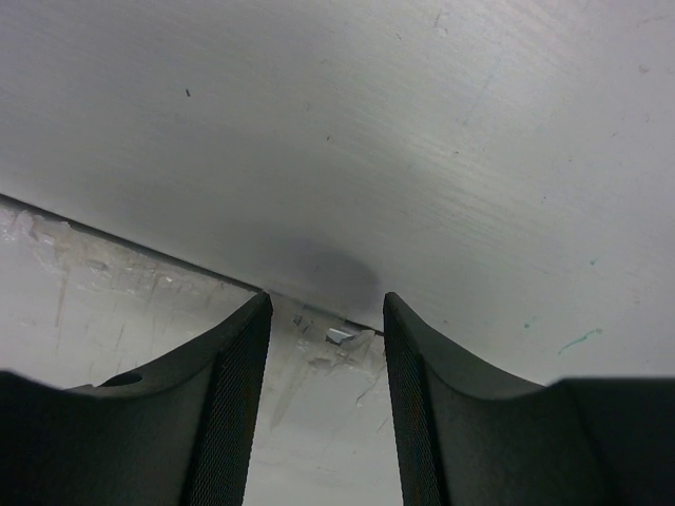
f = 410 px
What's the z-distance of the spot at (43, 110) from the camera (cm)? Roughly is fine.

approx. 12 cm

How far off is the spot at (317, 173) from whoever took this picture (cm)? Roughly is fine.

approx. 14 cm

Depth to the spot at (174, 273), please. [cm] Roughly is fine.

approx. 15 cm

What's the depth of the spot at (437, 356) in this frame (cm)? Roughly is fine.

approx. 9 cm

